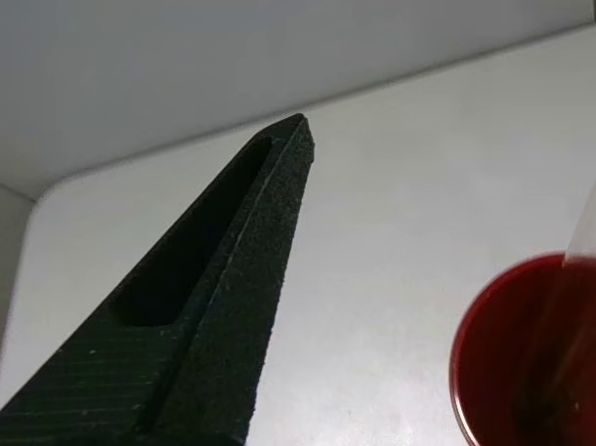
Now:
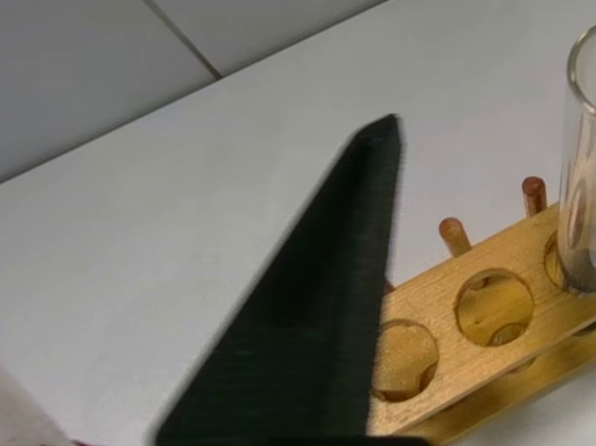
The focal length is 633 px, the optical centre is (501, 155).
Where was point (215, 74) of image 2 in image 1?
out of view
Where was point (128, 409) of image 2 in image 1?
hidden
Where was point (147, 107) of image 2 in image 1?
[539, 35]
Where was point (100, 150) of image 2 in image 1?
[497, 63]
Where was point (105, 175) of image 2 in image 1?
[502, 83]
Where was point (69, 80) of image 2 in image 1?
[504, 1]
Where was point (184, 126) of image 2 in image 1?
[570, 55]
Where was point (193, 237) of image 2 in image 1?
[581, 146]
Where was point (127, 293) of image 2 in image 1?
[524, 180]
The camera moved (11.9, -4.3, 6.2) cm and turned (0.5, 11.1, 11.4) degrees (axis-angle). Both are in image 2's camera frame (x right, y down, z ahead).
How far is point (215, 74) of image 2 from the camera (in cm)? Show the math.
Match in image 1: out of view, so can't triangulate
Depth by eye: about 33.4 cm
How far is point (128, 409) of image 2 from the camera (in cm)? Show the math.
Match in image 1: hidden, so can't triangulate
Depth by eye: about 26.2 cm
